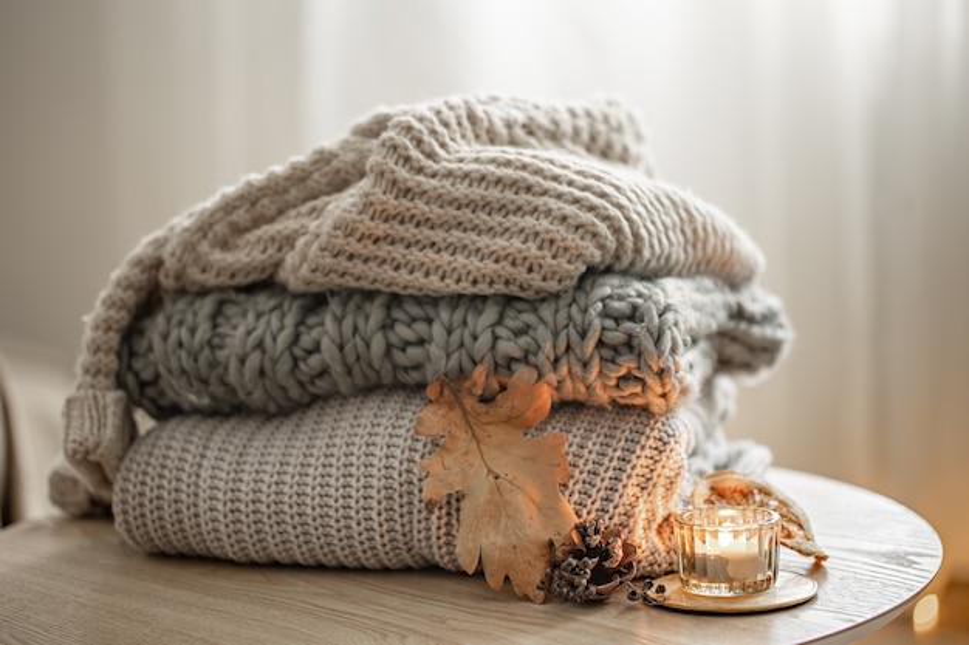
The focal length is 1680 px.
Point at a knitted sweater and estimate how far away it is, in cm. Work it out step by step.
Pixel: (410, 234)
Opposite edges: (89, 333), (646, 166)
Size in the image = sqrt((646 - 89)^2 + (333 - 166)^2) = 581 px
Real size ≈ 37.0 cm
Distance from the camera = focal length * real size / size in the image = 1680 * 37.0 / 581 = 107.0 cm
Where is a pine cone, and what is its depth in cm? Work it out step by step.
Pixel: (590, 565)
Opposite edges: (542, 588), (633, 545)
Size in the image = sqrt((633 - 542)^2 + (588 - 545)^2) = 101 px
Real size ≈ 5.9 cm
Distance from the camera = focal length * real size / size in the image = 1680 * 5.9 / 101 = 98.1 cm
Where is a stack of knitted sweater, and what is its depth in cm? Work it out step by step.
Pixel: (403, 302)
Opposite edges: (68, 419), (762, 259)
Size in the image = sqrt((762 - 68)^2 + (419 - 259)^2) = 712 px
Real size ≈ 45.4 cm
Distance from the camera = focal length * real size / size in the image = 1680 * 45.4 / 712 = 107.1 cm
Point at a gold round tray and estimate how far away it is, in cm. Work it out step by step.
Pixel: (734, 604)
Opposite edges: (649, 599), (816, 593)
Size in the image = sqrt((816 - 649)^2 + (599 - 593)^2) = 167 px
Real size ≈ 9.5 cm
Distance from the camera = focal length * real size / size in the image = 1680 * 9.5 / 167 = 95.6 cm
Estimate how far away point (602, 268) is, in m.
1.02
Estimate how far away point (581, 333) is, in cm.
99.4
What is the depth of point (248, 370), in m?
1.09
